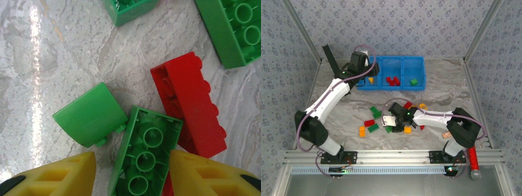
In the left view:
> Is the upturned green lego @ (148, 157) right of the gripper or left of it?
right
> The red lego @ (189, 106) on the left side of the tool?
No.
